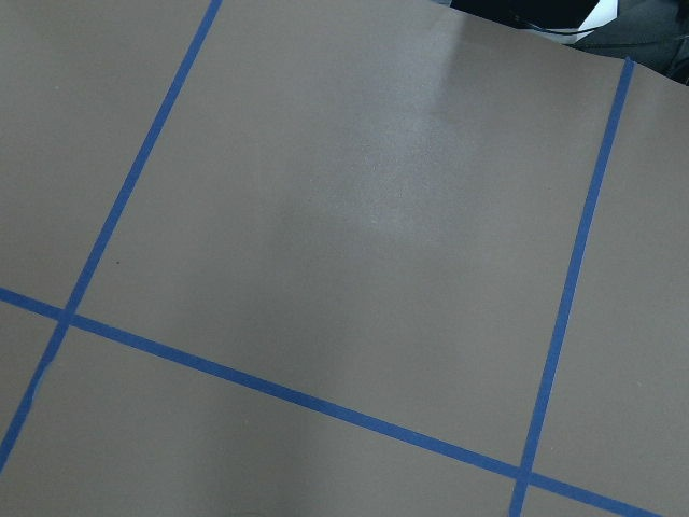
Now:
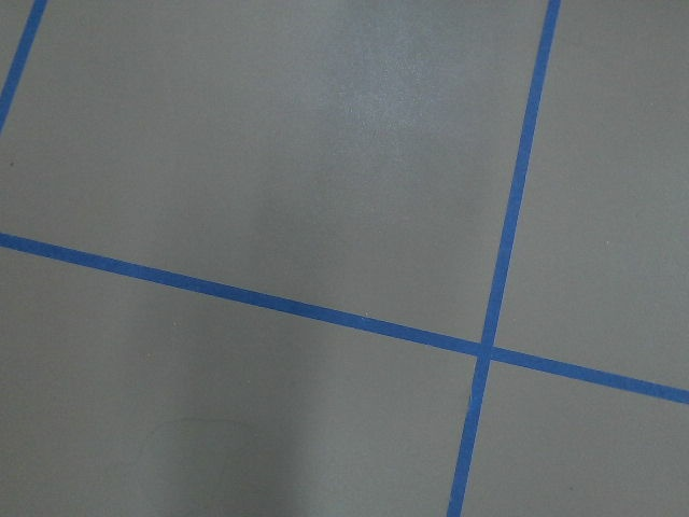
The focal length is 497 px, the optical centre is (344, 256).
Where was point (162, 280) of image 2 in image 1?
[238, 381]
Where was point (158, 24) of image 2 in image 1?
[258, 151]
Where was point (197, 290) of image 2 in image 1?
[268, 393]
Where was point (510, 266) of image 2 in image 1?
[551, 397]
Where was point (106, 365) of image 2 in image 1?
[180, 455]
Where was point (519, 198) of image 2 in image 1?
[561, 335]
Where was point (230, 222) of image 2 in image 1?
[304, 333]
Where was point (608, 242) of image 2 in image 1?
[640, 383]
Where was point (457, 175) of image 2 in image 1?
[507, 308]
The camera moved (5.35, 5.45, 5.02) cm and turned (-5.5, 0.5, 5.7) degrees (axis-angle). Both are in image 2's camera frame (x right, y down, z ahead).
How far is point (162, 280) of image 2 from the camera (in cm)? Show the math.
Match in image 1: (238, 381)
Lens distortion: small
Corrected for the turn = (238, 381) rotated by (5.5, -0.5, -5.7) degrees = (246, 341)
Parallax in x = 246 − 162 = 84 px
Pixels from centre = 246 − 344 = -98 px
Depth = (focal length × move right − pixels from centre × move ahead) / parallax = (497 × 5.35 − (-98) × 5.02) / 84 = (2658.95 − (-491.96)) / 84 = 3150.91 / 84 = 37.5 cm
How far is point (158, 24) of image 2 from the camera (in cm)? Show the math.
Match in image 1: (258, 151)
Lens distortion: small
Corrected for the turn = (258, 151) rotated by (5.5, -0.5, -5.7) degrees = (239, 109)
Parallax in y = 109 − 24 = 85 px
Pixels from centre = 109 − 256 = -147 px
Depth = (focal length × move down − pixels from centre × move ahead) / parallax = (497 × 5.45 − (-147) × 5.02) / 85 = (2708.65 − (-737.94)) / 85 = 3446.59 / 85 = 40.5 cm
